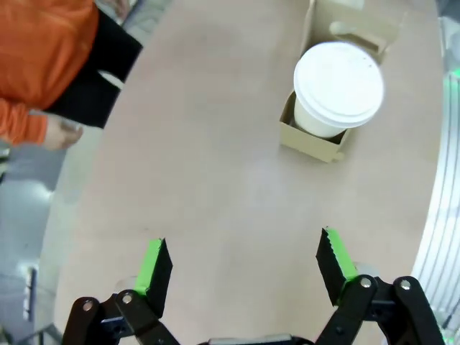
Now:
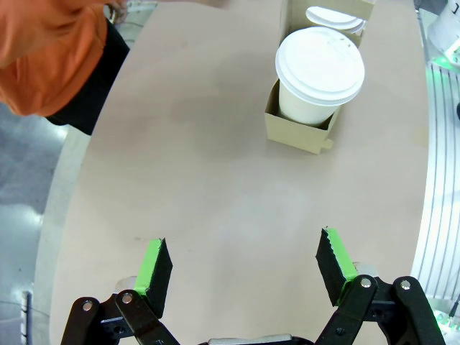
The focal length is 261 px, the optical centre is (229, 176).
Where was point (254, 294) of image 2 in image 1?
[255, 293]
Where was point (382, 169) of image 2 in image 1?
[390, 182]
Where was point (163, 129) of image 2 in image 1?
[178, 125]
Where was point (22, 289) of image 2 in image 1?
[28, 265]
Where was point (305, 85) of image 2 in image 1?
[321, 105]
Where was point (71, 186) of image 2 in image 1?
[82, 166]
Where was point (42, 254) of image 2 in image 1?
[49, 232]
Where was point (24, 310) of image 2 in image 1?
[29, 286]
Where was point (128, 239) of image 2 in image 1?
[138, 231]
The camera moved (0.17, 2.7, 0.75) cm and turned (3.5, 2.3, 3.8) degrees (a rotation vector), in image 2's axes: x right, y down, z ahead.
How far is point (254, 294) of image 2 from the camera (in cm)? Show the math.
In image 1: (255, 293)
Lens distortion: too large to triangulate
Estimated depth ~ 35.1 cm
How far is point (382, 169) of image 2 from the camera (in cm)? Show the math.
In image 1: (390, 182)
Lens distortion: too large to triangulate
Estimated depth ~ 35.4 cm
